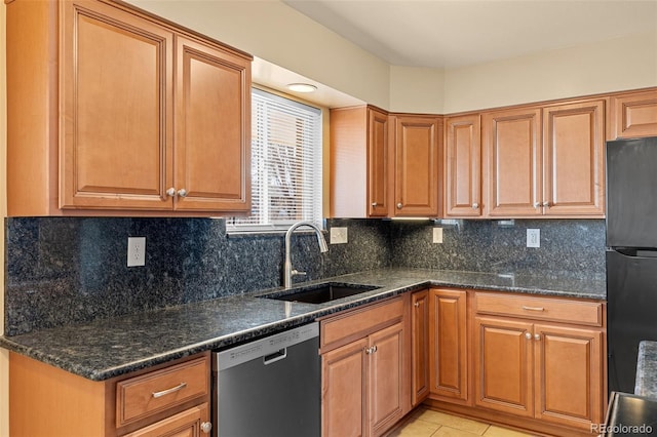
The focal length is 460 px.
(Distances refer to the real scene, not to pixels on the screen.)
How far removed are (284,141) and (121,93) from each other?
4.24 ft

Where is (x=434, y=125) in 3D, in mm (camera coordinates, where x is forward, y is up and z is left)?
(3186, 642, -734)

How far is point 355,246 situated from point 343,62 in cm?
125

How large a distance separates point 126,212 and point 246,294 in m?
0.94

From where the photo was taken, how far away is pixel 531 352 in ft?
8.48

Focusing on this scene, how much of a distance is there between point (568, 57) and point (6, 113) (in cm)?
288

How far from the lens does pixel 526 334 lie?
2592mm

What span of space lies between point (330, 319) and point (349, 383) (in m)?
0.38

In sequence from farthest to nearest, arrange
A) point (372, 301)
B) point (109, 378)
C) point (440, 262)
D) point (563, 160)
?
point (440, 262), point (563, 160), point (372, 301), point (109, 378)

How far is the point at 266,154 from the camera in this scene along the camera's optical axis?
262 centimetres

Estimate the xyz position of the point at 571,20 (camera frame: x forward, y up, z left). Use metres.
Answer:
(2.42, 1.04, -1.27)

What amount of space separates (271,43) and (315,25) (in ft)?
1.33

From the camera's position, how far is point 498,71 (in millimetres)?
3023

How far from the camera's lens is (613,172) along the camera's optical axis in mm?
2215

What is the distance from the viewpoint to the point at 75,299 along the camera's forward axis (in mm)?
1681

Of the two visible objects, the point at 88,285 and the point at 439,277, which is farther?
the point at 439,277

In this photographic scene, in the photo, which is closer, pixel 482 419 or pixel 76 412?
pixel 76 412

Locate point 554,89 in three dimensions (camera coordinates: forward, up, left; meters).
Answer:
(2.81, 0.79, -1.38)

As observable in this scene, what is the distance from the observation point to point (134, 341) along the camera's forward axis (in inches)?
57.8

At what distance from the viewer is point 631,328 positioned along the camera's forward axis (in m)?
2.23

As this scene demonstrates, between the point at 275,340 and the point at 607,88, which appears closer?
the point at 275,340

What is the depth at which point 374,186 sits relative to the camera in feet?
9.71

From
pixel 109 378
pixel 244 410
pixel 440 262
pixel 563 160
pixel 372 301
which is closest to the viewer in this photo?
pixel 109 378
